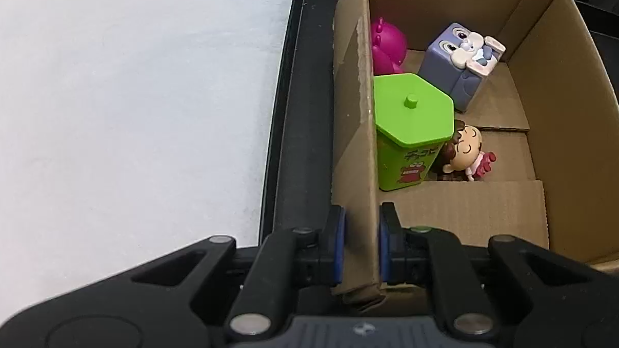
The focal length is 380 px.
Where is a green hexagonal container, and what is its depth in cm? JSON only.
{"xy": [411, 128], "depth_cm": 19.3}
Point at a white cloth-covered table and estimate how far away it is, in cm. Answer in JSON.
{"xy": [136, 11], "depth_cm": 29.1}
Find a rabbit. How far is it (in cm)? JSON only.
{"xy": [462, 62], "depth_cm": 23.2}
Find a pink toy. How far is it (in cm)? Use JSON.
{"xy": [387, 44], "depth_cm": 23.8}
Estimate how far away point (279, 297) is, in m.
0.068
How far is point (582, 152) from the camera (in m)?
0.209
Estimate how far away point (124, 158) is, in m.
0.224
